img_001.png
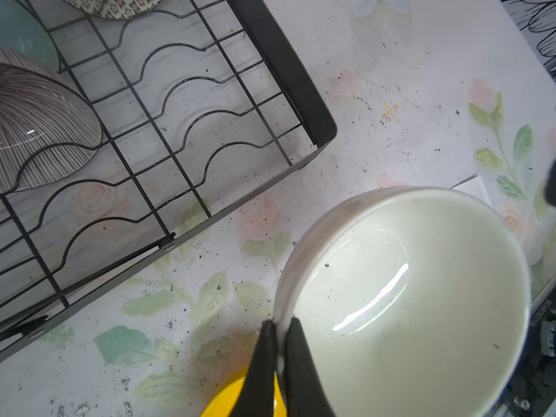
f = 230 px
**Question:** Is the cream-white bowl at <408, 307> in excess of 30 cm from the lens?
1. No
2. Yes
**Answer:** 1

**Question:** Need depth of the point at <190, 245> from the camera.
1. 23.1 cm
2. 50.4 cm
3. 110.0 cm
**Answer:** 1

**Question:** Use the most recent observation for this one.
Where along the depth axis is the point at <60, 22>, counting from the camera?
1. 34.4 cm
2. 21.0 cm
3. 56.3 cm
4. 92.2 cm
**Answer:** 2

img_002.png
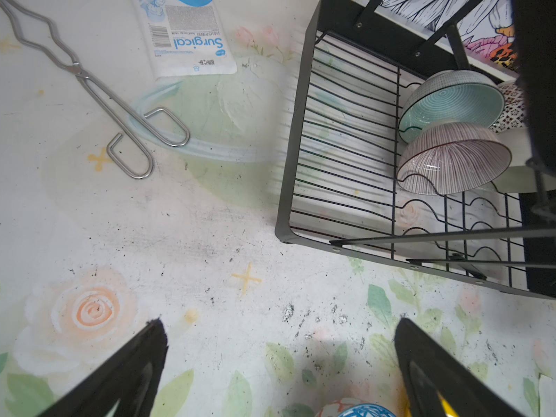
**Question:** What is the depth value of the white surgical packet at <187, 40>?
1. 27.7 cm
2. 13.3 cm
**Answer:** 1

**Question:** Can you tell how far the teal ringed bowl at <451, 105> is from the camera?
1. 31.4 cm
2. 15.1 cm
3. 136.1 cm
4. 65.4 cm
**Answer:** 1

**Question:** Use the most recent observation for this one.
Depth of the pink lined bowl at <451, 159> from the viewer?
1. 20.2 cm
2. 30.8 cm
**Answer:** 2

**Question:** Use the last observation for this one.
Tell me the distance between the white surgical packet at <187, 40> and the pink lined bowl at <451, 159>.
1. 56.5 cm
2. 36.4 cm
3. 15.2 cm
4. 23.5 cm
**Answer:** 2

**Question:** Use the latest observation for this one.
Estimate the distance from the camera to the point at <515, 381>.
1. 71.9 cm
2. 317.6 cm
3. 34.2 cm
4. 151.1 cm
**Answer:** 3

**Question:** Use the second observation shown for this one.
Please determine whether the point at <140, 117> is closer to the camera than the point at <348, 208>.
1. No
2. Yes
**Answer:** 2

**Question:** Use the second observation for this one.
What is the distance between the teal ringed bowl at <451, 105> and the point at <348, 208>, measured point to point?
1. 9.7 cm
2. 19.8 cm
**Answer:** 2

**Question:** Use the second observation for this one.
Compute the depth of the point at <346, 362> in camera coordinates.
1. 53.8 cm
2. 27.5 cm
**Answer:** 2

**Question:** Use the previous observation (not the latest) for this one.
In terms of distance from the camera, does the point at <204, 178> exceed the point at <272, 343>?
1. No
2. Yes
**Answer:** 2

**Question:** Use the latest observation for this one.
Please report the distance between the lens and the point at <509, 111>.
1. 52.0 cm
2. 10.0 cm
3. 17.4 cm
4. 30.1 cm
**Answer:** 4

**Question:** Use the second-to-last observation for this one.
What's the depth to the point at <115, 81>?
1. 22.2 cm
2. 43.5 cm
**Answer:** 1

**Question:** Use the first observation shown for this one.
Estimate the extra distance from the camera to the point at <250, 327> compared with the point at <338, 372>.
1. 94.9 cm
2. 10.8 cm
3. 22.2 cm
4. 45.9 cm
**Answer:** 2

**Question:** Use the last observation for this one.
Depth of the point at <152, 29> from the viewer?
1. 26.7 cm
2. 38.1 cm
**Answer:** 1

